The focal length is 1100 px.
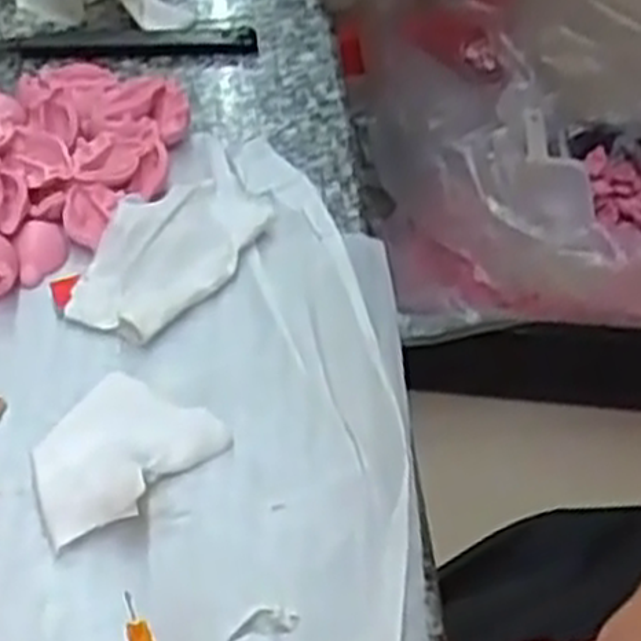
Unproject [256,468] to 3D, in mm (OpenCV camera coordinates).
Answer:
(-23, 52, 384)

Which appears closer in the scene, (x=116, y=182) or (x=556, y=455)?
(x=116, y=182)

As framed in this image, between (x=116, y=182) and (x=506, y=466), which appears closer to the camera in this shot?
(x=116, y=182)

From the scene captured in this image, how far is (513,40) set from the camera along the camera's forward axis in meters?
1.642

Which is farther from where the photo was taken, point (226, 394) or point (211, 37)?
point (211, 37)

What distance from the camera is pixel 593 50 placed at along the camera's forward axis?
171.6 cm

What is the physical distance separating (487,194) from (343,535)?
97.6 cm

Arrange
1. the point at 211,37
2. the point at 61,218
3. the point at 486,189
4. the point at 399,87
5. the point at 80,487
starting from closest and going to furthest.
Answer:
the point at 80,487, the point at 61,218, the point at 211,37, the point at 486,189, the point at 399,87

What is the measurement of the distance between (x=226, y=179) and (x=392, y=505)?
0.195 metres

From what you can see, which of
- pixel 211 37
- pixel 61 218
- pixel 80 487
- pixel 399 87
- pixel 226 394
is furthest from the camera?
pixel 399 87

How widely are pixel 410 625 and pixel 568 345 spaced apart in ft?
3.459

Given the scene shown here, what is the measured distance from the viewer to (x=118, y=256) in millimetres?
445

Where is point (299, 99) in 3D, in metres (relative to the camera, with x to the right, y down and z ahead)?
(-0.012, -0.109, 0.561)

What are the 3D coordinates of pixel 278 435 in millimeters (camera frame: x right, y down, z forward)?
(-15, 41, 396)

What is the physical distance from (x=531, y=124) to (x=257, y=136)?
1156 millimetres

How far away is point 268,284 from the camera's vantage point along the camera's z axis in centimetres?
45.1

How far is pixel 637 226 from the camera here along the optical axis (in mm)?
1613

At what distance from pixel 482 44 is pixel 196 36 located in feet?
3.746

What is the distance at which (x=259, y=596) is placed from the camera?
34.5 centimetres

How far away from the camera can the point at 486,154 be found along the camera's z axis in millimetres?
1316

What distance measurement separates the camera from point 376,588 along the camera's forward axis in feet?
1.147

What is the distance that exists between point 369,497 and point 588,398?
1034mm

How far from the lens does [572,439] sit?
1354 millimetres
